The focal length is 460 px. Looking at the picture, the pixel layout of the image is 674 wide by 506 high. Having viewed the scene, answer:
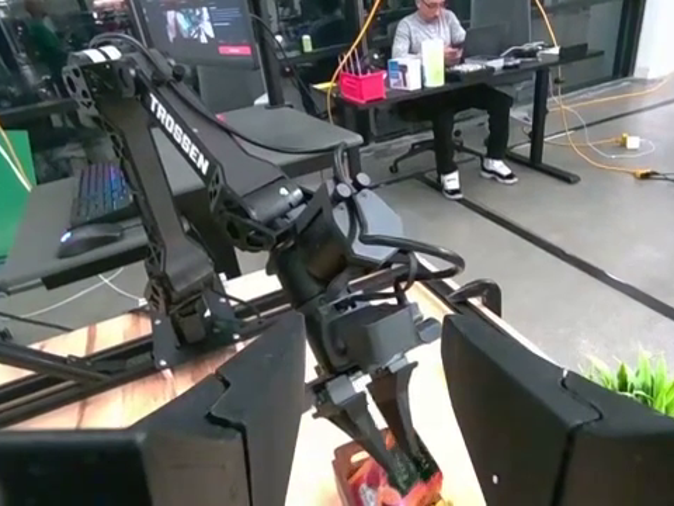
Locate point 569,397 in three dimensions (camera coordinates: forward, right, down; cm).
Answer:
(6.5, 3.4, 2.1)

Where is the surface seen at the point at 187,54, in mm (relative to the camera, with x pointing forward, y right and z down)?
(1112, -367, -488)

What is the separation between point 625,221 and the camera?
97.62 inches

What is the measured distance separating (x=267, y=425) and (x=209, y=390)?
0.010 metres

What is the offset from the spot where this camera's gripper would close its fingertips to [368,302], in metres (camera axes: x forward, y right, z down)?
(0.284, 0.016, 0.025)

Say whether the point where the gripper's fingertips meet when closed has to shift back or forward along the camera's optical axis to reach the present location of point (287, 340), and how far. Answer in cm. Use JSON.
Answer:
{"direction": "back", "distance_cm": 2.1}

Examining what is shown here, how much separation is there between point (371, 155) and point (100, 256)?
3055mm

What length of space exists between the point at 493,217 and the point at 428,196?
1.690 feet

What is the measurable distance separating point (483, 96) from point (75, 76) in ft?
9.284

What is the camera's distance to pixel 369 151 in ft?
12.478

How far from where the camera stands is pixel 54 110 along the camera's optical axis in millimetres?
3301

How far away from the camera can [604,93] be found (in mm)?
4586

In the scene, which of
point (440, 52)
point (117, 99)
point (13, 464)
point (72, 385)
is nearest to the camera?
point (13, 464)

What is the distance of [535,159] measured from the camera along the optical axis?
3.191 meters

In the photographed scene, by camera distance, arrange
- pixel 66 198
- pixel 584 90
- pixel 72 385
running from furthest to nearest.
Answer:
1. pixel 584 90
2. pixel 66 198
3. pixel 72 385

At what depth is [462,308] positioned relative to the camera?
669 mm

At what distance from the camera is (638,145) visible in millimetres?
3296

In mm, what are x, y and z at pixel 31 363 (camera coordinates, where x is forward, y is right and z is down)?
(582, -393, 142)

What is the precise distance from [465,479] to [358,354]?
0.212 metres

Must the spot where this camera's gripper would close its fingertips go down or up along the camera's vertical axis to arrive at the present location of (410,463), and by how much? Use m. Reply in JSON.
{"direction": "down", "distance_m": 0.169}

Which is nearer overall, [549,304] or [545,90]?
[549,304]

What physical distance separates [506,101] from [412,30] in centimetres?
77.5

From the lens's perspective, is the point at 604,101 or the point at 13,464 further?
the point at 604,101

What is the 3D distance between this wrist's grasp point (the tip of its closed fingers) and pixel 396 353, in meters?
0.249

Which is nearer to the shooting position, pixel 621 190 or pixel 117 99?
pixel 117 99

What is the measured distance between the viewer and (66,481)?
35mm

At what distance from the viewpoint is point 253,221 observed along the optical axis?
39.0cm
